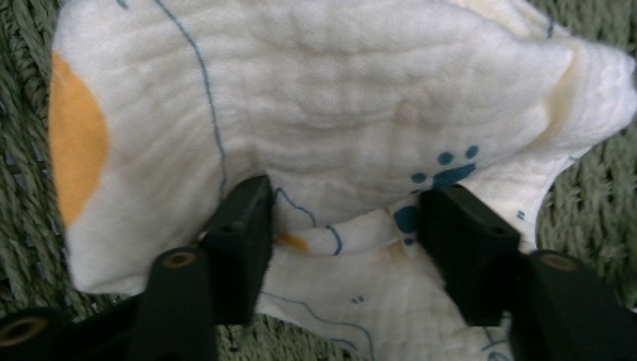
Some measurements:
* **the white muslin cloth at (323, 106) camera distance:** 8.6 cm
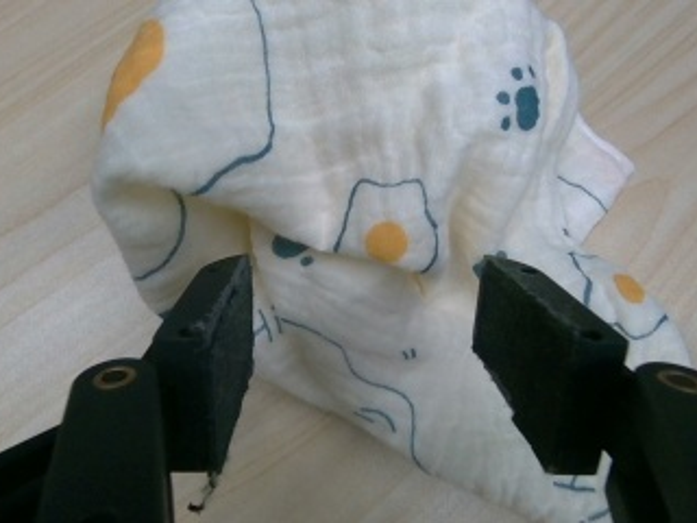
* **the cloth at (343, 142) camera distance:** 10.8 cm
